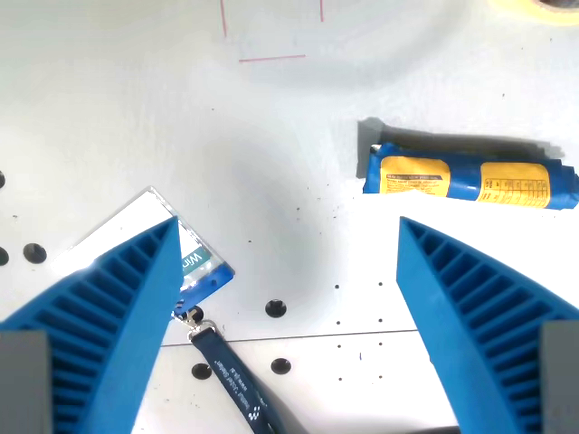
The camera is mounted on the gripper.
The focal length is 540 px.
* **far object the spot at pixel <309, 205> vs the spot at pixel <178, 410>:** The spot at pixel <178, 410>
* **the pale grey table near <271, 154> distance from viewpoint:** 403 mm
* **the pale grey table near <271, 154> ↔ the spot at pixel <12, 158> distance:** 189 mm
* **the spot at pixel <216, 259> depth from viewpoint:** 439 mm
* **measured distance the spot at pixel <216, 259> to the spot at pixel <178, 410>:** 166 mm
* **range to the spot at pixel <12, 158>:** 402 mm
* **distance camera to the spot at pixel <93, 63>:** 373 mm
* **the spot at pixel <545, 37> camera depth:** 371 mm
